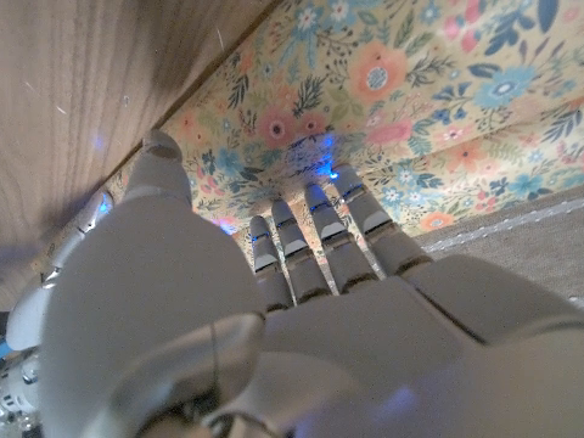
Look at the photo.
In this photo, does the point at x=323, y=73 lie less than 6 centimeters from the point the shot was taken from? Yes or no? No.
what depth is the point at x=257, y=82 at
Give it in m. ~0.110 meters.
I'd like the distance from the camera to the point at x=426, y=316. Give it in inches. ~2.4 inches.
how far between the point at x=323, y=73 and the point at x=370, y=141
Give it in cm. ~3.4 centimeters.
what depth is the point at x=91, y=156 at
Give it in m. ~0.141 meters.
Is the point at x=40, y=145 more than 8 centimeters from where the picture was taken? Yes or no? Yes.
